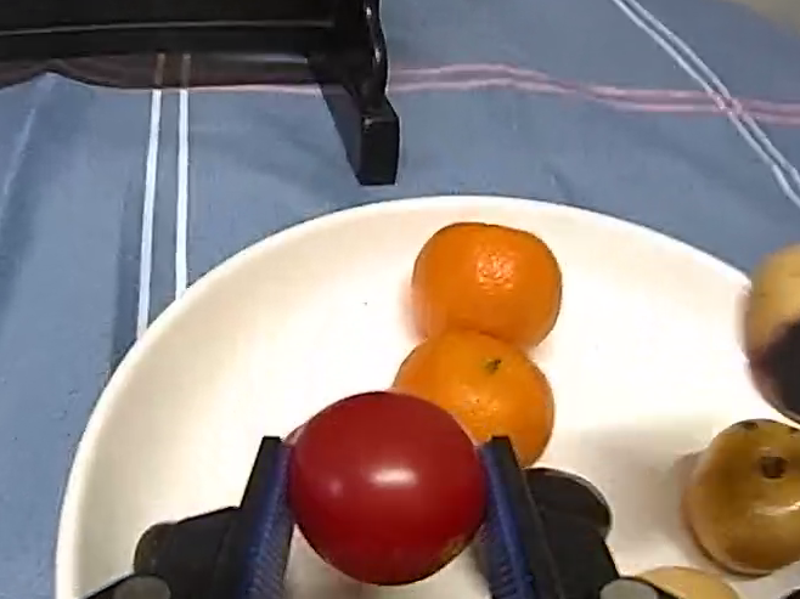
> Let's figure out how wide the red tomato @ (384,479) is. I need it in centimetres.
2.9 cm.
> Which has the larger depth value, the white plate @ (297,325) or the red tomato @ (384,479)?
The white plate.
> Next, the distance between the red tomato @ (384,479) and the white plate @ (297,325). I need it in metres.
0.124 m.
